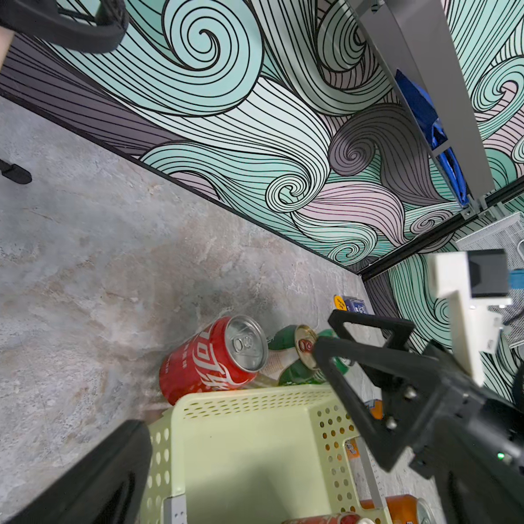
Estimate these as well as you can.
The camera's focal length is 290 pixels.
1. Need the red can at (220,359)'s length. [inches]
around 4.7 inches
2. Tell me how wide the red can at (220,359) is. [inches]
around 2.3 inches
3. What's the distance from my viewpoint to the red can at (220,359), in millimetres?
around 266 millimetres
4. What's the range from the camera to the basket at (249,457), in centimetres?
around 35.6 centimetres
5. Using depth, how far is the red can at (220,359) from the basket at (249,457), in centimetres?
around 16.6 centimetres
